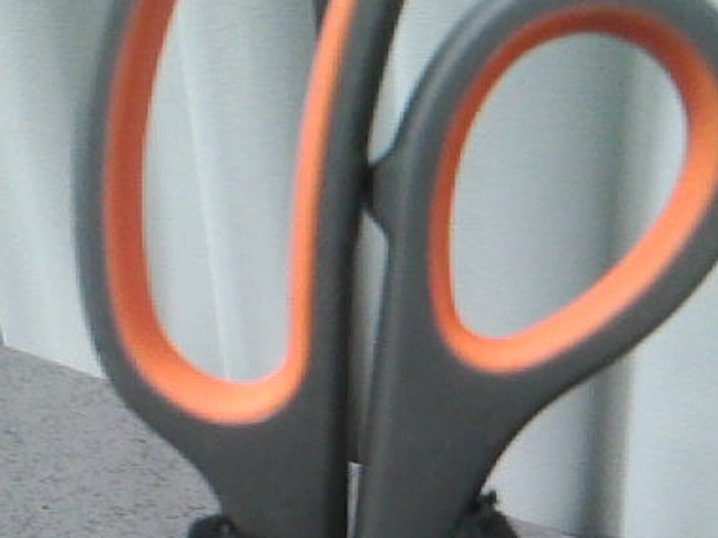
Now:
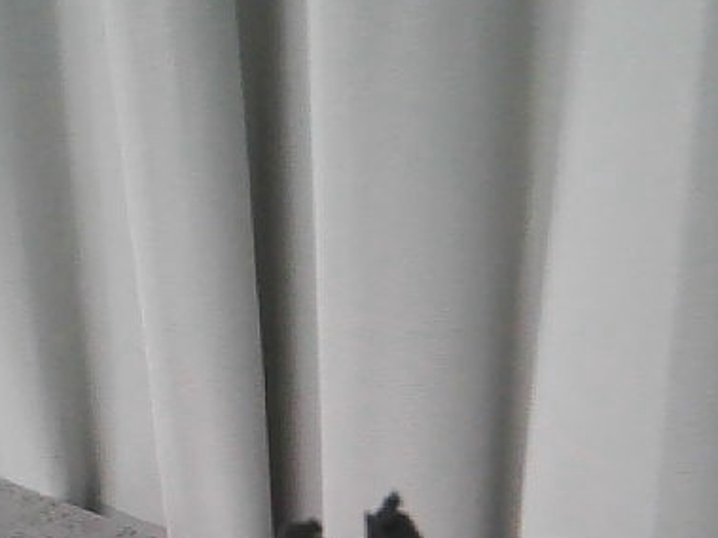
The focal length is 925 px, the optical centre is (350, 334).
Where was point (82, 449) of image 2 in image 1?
hidden
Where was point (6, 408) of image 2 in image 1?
[55, 283]
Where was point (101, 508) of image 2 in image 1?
hidden
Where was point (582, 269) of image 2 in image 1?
out of view
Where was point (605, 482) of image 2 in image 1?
out of view
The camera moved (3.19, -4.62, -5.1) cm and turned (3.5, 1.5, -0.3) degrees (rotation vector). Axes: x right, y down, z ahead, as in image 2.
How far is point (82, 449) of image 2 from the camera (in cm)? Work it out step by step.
Match in image 1: hidden, so can't triangulate
Depth by eye: about 64.1 cm
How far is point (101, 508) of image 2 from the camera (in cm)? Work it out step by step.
Match in image 1: hidden, so can't triangulate
Depth by eye: about 65.4 cm
